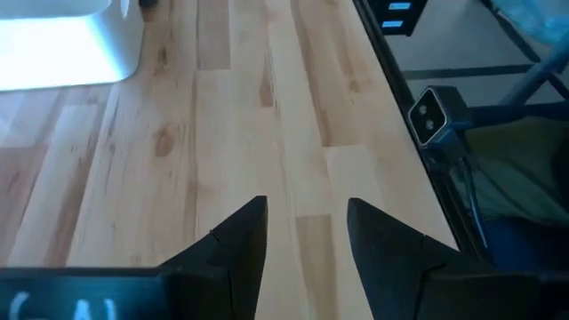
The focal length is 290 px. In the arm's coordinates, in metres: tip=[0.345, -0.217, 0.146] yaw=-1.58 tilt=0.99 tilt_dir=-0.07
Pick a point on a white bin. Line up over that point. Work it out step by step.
White bin: at (72, 39)
Going straight down, the gripper lands at: (285, 294)
Error right in the image: about -0.208 m
Error up in the image: about 0.202 m
Image right, in the arm's axes = (cos(yaw), sin(yaw)) = (cos(-1.58), sin(-1.58)) = (-0.009, -1.000)
Image up, in the arm's axes = (-sin(yaw), cos(yaw)) = (1.000, -0.009)
Move = error right * image right + error up * image up = -0.208 * (-0.009, -1.000) + 0.202 * (1.000, -0.009) = (0.204, 0.206) m
Goal = tip + move = (0.345, -0.217) + (0.204, 0.206) = (0.549, -0.011) m
Distance to move = sqrt(0.204^2 + 0.206^2) = 0.290 m
Lined up already (within 0.02 m)? 0.290 >= 0.02, so no
